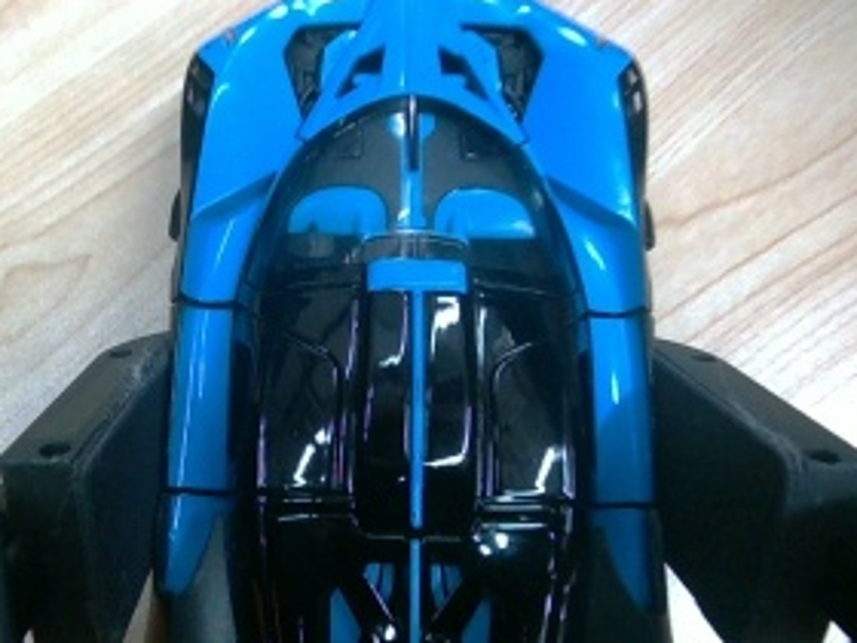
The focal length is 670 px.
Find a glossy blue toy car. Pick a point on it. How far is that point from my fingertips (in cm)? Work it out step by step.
Where the fingertips would meet: at (396, 399), depth ≈ 11.4 cm
Glossy blue toy car: at (408, 515), depth ≈ 7.4 cm
Ahead = object depth - fingertip depth = 7.4 - 11.4 = -4.0 cm
Right of the fingertips ≈ -0.2 cm
Down from the fingertips ≈ 1.0 cm
Straight-line distance = sqrt(ahead^2 + right^2 + down^2) = sqrt((-4.0)^2 + (-0.2)^2 + 1.0^2) = 4.1 cm
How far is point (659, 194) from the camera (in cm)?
11.7
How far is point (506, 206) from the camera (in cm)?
8.3
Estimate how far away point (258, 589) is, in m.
0.076
